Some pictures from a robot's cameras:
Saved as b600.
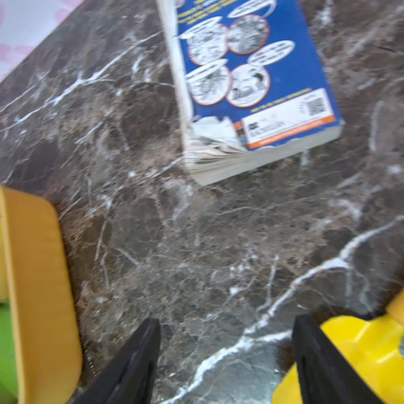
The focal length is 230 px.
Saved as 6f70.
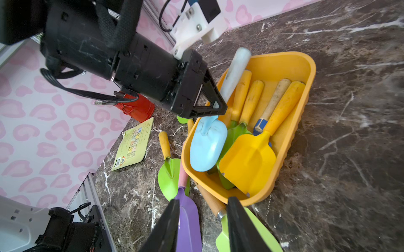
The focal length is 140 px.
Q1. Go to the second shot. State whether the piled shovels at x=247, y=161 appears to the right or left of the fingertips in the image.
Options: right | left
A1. right

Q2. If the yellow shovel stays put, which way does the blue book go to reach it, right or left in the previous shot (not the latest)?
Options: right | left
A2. right

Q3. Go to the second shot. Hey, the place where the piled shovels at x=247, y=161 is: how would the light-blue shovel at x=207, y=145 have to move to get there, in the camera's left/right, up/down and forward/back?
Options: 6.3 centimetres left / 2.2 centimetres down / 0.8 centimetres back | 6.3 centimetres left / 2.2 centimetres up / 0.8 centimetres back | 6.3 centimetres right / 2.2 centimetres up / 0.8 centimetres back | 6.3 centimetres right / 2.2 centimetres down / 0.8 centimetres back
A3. 6.3 centimetres right / 2.2 centimetres down / 0.8 centimetres back

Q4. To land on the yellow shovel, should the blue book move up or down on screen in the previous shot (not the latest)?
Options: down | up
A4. down

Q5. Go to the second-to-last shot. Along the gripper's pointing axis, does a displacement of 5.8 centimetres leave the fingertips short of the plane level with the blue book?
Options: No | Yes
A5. Yes

